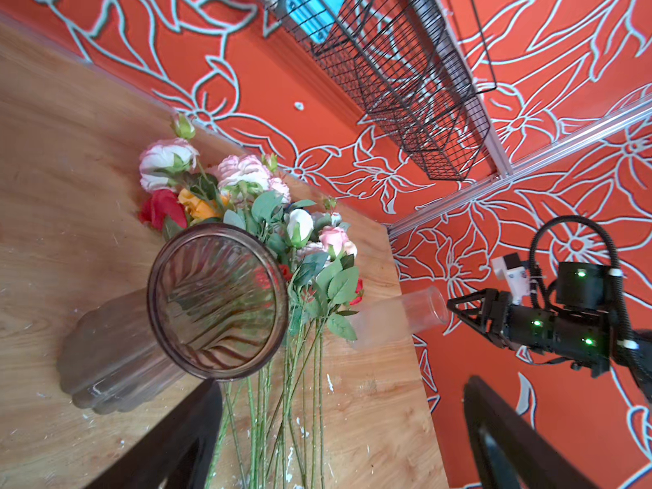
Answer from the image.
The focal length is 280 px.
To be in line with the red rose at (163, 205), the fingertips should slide 22 cm to the left.
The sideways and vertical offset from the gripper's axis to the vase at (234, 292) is 8 cm to the left and 5 cm down.
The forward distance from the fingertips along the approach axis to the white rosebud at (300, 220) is 36 cm.
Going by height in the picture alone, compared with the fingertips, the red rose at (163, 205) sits higher.
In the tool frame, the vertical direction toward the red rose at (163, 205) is down.
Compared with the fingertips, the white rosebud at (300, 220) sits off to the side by 6 cm to the left.
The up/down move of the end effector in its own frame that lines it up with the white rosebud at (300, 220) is 10 cm down.
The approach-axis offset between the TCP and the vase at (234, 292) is 12 cm.
